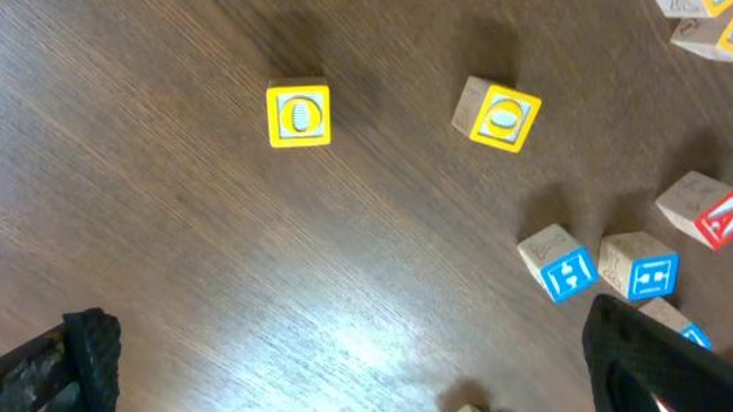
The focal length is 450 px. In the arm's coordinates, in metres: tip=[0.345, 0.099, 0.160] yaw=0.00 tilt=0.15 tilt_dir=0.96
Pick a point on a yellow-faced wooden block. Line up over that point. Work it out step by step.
Yellow-faced wooden block: pixel (299, 110)
Going straight down, the gripper lands at: (313, 149)
Gap right in the picture ≈ -0.006 m
Gap up in the picture ≈ 0.021 m
Picture right, in the arm's axes = (cos(yaw), sin(yaw)) = (cos(0.00), sin(0.00)) = (1.000, 0.000)
Picture up, in the arm's axes = (-sin(yaw), cos(yaw)) = (0.000, 1.000)
Move = gap right × picture right + gap up × picture up = -0.006 × (1.000, 0.000) + 0.021 × (0.000, 1.000) = (-0.006, 0.021) m
Target = tip + move = (0.345, 0.099) + (-0.006, 0.021) = (0.339, 0.120) m
Distance to move = √((-0.006)² + 0.021²) = 0.022 m
Lined up before the move (within 0.02 m)? 0.022 ≥ 0.02, so no
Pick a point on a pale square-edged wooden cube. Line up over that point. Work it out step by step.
Pale square-edged wooden cube: pixel (702, 205)
Going straight down, the gripper lands at: (313, 149)
Gap right in the picture ≈ 0.233 m
Gap up in the picture ≈ -0.039 m
Picture right, in the arm's axes = (cos(yaw), sin(yaw)) = (cos(0.00), sin(0.00)) = (1.000, 0.000)
Picture up, in the arm's axes = (-sin(yaw), cos(yaw)) = (0.000, 1.000)
Move = gap right × picture right + gap up × picture up = 0.233 × (1.000, 0.000) + (-0.039) × (0.000, 1.000) = (0.233, -0.039) m
Target = tip + move = (0.345, 0.099) + (0.233, -0.039) = (0.578, 0.060) m
Distance to move = √(0.233² + (-0.039)²) = 0.236 m
Lined up before the move (within 0.02 m)? 0.236 ≥ 0.02, so no
